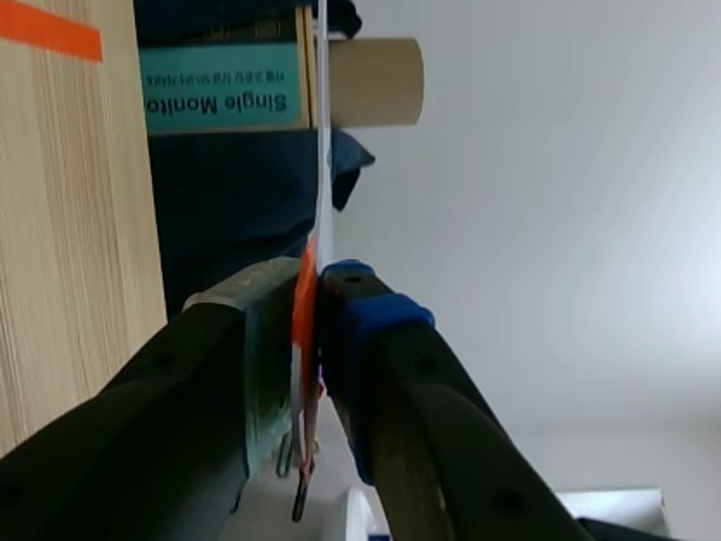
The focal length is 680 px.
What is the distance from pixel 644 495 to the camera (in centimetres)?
218.3

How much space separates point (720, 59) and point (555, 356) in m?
0.97

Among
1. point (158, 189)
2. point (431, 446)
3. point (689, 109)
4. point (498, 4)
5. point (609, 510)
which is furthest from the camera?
point (609, 510)

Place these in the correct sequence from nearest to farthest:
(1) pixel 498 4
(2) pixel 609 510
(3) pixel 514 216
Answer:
(1) pixel 498 4, (3) pixel 514 216, (2) pixel 609 510

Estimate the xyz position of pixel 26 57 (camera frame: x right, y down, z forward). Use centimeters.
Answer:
(-16.3, -10.4, 33.1)

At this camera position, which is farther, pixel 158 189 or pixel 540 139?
pixel 540 139

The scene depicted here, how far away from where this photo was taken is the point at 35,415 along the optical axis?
32.9cm

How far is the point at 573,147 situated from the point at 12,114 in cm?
105.3

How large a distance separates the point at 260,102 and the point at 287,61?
4.0cm

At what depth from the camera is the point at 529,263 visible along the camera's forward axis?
4.903 ft

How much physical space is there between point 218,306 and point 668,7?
1066 millimetres

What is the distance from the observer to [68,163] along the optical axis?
1.206 feet

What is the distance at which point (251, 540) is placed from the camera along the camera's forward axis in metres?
2.31

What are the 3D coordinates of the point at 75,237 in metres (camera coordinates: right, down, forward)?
(-0.156, -0.018, 0.373)

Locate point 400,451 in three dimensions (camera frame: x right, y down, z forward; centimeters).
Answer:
(0.5, 2.3, 8.7)

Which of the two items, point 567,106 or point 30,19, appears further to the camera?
point 567,106

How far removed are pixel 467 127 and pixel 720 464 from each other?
64.86 inches

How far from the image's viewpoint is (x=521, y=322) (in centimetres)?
169.0

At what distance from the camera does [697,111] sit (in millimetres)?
1122

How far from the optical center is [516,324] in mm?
1698

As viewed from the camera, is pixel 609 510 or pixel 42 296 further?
pixel 609 510

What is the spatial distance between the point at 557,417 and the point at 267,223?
5.940ft

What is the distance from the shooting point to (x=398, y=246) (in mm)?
1463
